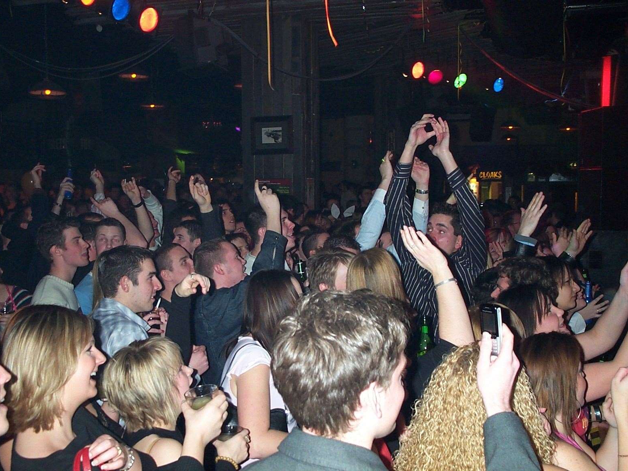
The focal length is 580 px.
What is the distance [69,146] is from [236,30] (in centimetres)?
647

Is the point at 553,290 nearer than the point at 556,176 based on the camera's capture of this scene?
Yes

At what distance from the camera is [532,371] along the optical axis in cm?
193

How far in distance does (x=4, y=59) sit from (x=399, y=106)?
8.06 metres

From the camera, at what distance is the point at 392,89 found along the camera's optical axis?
13.3 meters

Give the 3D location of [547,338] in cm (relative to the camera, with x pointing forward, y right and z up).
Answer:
(199, 80, -35)

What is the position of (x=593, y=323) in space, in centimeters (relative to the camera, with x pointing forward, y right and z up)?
(439, 212, -67)

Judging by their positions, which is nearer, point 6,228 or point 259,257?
point 259,257

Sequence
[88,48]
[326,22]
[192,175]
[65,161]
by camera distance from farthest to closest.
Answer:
[65,161] → [88,48] → [326,22] → [192,175]

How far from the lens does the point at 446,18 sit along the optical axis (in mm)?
7395

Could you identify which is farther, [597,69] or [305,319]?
[597,69]

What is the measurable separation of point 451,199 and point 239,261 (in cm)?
226

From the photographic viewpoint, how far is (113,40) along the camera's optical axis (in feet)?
29.4

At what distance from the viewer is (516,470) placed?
3.84 ft

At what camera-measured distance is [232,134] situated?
16396mm

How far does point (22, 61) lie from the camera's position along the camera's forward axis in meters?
7.26

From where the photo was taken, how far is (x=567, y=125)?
1501 cm

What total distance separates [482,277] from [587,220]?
1624 millimetres

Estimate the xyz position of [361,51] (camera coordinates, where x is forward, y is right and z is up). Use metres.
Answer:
(9.86, 0.82, 3.14)

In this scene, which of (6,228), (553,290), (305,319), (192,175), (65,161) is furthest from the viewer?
(65,161)

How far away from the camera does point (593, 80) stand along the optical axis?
11612mm

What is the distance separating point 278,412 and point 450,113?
11861 mm

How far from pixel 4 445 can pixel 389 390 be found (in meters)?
1.31
